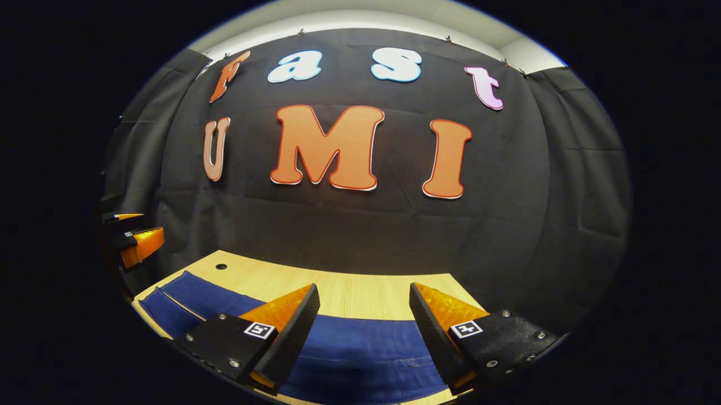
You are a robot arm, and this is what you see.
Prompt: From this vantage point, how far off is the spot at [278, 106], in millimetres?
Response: That's 505 mm.

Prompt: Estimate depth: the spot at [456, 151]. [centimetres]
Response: About 56.1 cm.

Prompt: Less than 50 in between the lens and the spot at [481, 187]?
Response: yes

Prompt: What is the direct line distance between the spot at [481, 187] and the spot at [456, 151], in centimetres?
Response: Roughly 19.6 cm.

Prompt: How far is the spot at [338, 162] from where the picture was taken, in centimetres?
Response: That's 55.4 cm.

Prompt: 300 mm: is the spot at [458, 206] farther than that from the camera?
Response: yes

